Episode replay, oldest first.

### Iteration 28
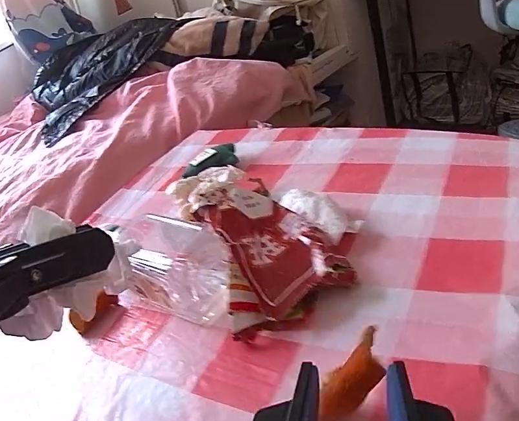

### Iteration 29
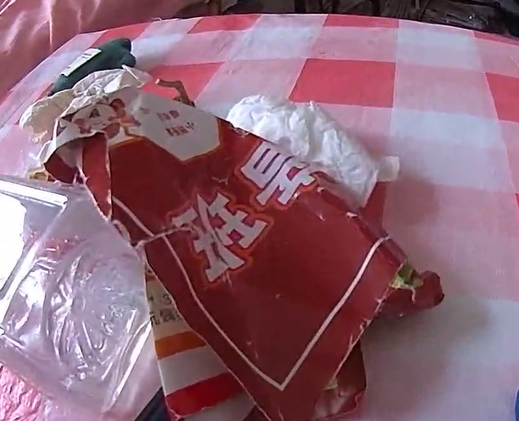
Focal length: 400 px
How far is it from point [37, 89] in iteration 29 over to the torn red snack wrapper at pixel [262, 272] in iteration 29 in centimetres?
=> roughly 31.2 cm
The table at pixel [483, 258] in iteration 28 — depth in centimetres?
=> roughly 23.3 cm
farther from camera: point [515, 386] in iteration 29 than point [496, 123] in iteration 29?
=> no
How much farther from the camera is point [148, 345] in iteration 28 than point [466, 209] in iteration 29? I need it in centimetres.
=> 13.3 cm
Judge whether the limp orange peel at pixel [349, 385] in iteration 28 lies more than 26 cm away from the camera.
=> no
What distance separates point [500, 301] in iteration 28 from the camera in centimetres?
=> roughly 19.8 cm
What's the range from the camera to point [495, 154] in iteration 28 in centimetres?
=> roughly 33.1 cm
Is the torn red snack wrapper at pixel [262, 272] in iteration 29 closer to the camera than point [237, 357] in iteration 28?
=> yes
